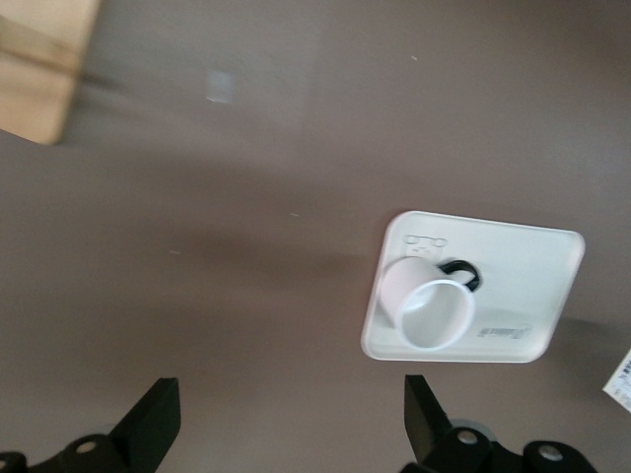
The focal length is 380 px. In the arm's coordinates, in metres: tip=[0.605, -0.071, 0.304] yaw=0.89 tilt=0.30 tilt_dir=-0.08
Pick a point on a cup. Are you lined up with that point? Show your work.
Cup: pixel (428, 305)
Going straight down, the gripper lands at: (263, 209)
Offset right in the image ≈ 0.216 m
Offset up in the image ≈ -0.149 m
Image right, in the arm's axes = (cos(yaw), sin(yaw)) = (cos(0.89), sin(0.89)) = (0.629, 0.777)
Image up, in the arm's axes = (-sin(yaw), cos(yaw)) = (-0.777, 0.629)
Move = offset right × image right + offset up × image up = 0.216 × (0.629, 0.777) + (-0.149) × (-0.777, 0.629) = (0.252, 0.074) m
Goal = tip + move = (0.605, -0.071) + (0.252, 0.074) = (0.857, 0.003) m
Length of the move = √(0.252² + 0.074²) = 0.263 m
Lined up (within 0.02 m)? 0.263 ≥ 0.02, so no
